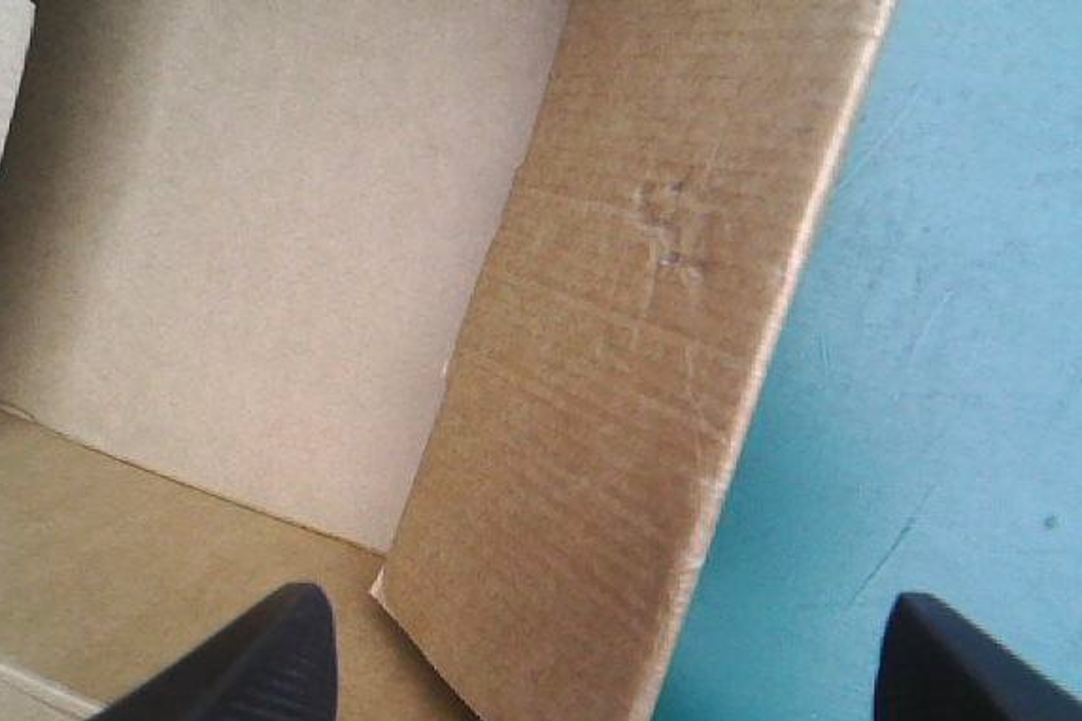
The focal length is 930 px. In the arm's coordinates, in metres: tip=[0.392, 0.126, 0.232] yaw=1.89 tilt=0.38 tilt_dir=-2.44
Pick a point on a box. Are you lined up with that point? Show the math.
Box: at (255, 197)
Going straight down, the gripper lands at: (639, 583)
Offset right in the image: about -0.128 m
Offset up in the image: about 0.092 m
Image right, in the arm's axes = (cos(yaw), sin(yaw)) = (cos(1.89), sin(1.89)) = (-0.314, 0.949)
Image up, in the arm's axes = (-sin(yaw), cos(yaw)) = (-0.949, -0.314)
Move = offset right * image right + offset up * image up = -0.128 * (-0.314, 0.949) + 0.092 * (-0.949, -0.314) = (-0.047, -0.150) m
Goal = tip + move = (0.392, 0.126) + (-0.047, -0.150) = (0.345, -0.024) m
Length of the move = sqrt((-0.047)^2 + (-0.150)^2) = 0.157 m
Lined up (within 0.02 m)? 0.157 >= 0.02, so no
